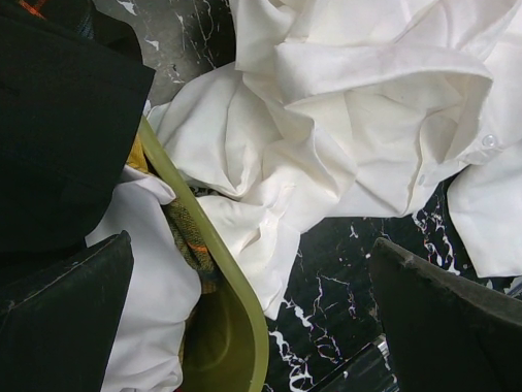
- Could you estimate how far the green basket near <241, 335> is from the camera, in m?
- About 0.241 metres from the camera.
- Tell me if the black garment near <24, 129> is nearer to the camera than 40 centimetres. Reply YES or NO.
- YES
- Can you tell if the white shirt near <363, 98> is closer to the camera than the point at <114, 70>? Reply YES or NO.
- NO
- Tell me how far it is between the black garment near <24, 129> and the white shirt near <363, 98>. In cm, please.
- Best guess: 29.6 centimetres.
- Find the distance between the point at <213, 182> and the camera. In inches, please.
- About 11.8 inches from the camera.
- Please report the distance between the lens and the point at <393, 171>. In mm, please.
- 397 millimetres from the camera.
